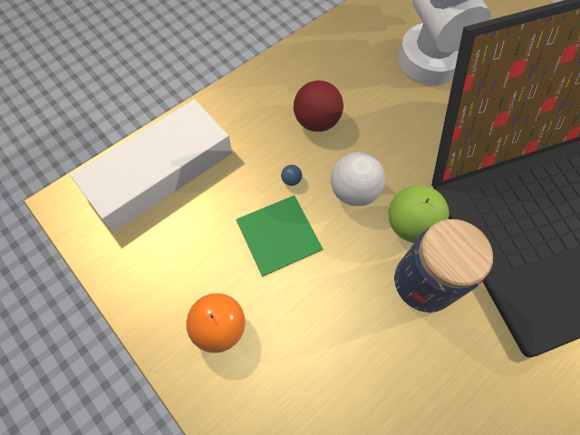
(1) Find the distance between the jar @ 443,265 and the camera.
[1] 41.6 centimeters
[2] 23.2 centimeters
[3] 74.6 centimeters
Solution: 1
(2) How far apart are the jar @ 443,265 and the spot at 75,83 in real space, point to point?
[1] 50.1 centimeters
[2] 89.2 centimeters
[3] 158.9 centimeters
Solution: 3
(3) Give me the depth of the tile @ 278,235.
[1] 102.5 centimeters
[2] 54.2 centimeters
Solution: 2
(4) The spot at 121,122 — depth?
[1] 70.4 centimeters
[2] 14.9 centimeters
[3] 32.4 centimeters
[4] 152.9 centimeters
Solution: 4
